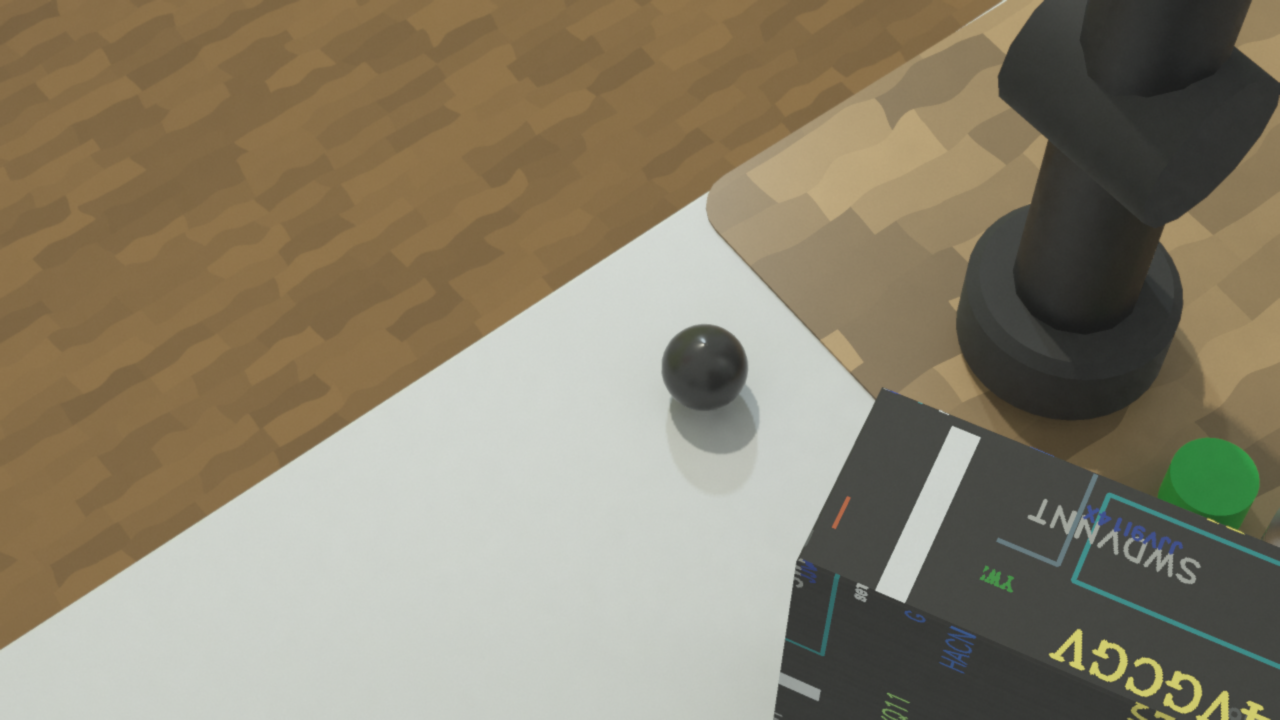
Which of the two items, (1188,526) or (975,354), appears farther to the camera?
(975,354)

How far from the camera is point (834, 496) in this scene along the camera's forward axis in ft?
1.760

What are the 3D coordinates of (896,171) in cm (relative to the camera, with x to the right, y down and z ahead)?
(9.5, -7.0, 79.1)

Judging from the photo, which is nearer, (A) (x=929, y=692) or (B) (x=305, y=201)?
(A) (x=929, y=692)

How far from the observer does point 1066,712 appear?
20.75 inches

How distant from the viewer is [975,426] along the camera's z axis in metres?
0.547

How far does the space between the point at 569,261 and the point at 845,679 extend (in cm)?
110.6

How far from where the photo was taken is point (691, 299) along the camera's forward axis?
0.763 metres

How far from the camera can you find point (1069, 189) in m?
0.655

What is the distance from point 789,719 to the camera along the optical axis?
0.610 metres

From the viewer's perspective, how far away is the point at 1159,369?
28.90 inches

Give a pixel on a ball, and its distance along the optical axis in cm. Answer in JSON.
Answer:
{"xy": [704, 367], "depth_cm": 71.5}

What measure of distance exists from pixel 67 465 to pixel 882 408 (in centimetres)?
112.5

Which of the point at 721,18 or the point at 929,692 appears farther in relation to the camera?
the point at 721,18

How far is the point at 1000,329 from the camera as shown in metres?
0.714

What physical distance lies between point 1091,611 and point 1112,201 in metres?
0.173

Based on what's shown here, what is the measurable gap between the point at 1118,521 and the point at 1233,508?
0.178 m

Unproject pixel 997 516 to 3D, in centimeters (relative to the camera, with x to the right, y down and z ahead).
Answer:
(9.0, 3.9, 53.4)
